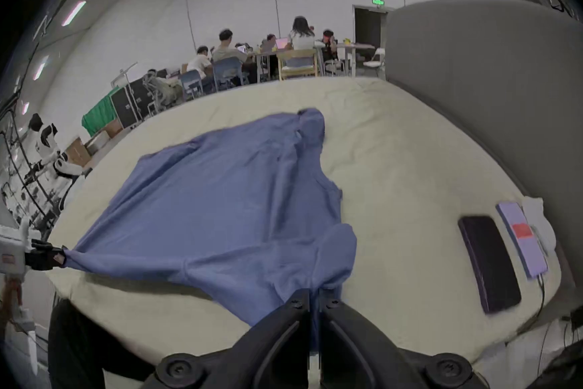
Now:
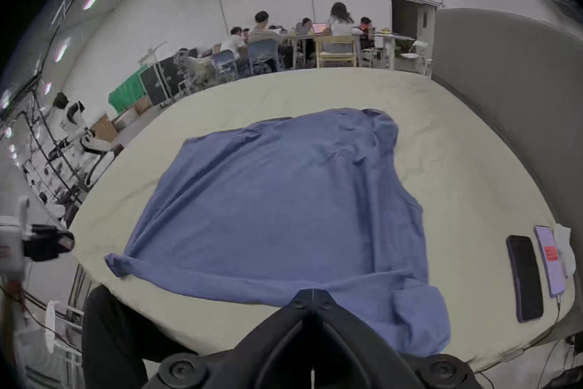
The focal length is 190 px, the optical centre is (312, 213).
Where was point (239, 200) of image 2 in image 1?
[170, 204]
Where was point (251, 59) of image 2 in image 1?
[216, 77]
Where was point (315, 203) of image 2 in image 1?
[233, 200]
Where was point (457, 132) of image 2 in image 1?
[400, 121]
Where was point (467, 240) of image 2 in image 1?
[402, 221]
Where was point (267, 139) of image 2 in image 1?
[206, 148]
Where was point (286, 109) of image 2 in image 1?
[230, 120]
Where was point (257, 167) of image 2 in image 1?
[191, 173]
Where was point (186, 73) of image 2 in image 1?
[154, 94]
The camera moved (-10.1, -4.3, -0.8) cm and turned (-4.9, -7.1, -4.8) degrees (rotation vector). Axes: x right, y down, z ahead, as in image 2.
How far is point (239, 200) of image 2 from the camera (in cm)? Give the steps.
In image 1: (170, 204)
Lens distortion: too large to triangulate
Depth ~ 35.8 cm
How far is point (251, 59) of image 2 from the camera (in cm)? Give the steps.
In image 1: (216, 77)
Lens distortion: too large to triangulate
Depth ~ 230.8 cm
